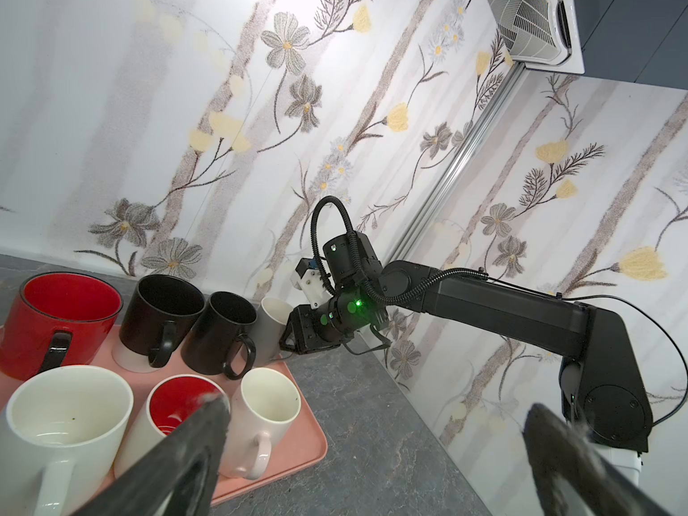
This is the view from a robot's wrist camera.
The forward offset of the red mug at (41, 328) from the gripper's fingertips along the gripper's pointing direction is 18 cm.
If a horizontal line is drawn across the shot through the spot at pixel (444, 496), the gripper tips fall above it.
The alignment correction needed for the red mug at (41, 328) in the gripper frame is 34 cm to the left and 12 cm down.
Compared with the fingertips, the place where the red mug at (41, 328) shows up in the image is higher.
